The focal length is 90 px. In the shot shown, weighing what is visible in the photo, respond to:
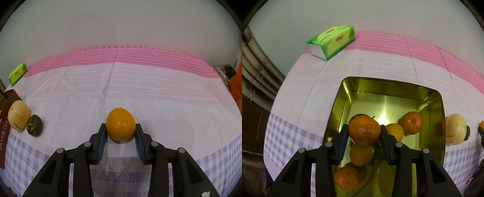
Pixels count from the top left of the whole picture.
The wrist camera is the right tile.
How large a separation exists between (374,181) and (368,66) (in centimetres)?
23.8

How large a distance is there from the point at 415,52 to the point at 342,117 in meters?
0.280

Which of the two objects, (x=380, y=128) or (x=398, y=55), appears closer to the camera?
(x=380, y=128)

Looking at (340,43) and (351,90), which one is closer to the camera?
(351,90)

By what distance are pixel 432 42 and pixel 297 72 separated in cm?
51.5

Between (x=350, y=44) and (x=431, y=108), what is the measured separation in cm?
29.2

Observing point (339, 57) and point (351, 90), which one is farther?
point (339, 57)

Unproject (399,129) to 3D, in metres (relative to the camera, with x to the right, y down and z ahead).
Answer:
(0.051, 0.038, 0.120)

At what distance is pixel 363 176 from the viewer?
11.7 cm

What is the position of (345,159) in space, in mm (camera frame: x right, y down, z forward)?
(-30, 95, 132)

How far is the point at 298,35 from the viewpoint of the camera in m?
0.304

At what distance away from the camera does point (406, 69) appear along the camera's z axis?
0.201 meters

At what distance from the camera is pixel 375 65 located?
0.210m

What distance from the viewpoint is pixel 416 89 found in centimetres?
13.6

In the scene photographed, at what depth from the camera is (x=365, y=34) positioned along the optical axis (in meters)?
0.282

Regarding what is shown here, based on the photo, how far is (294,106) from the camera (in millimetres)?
180

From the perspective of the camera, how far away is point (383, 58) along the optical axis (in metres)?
0.220
